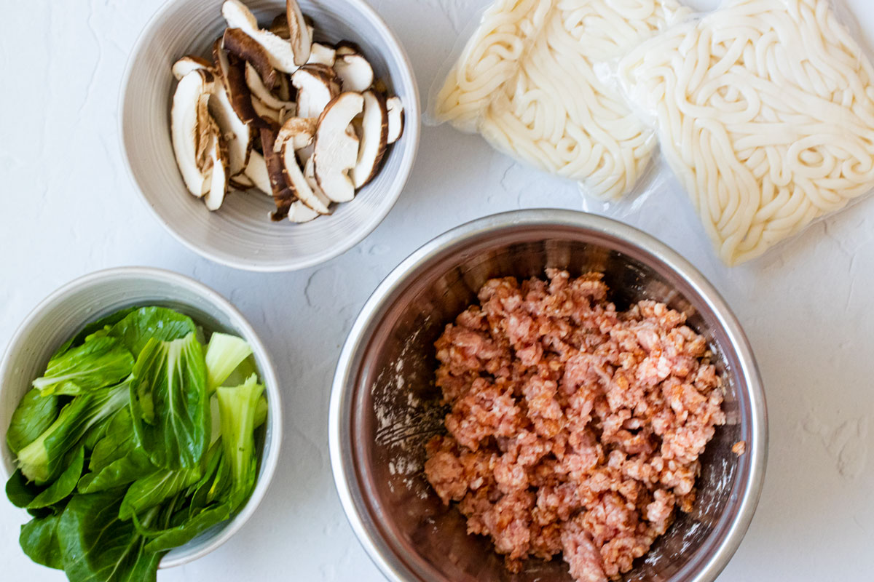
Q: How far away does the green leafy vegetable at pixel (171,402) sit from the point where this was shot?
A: 0.543m
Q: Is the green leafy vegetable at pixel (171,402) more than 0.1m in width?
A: No
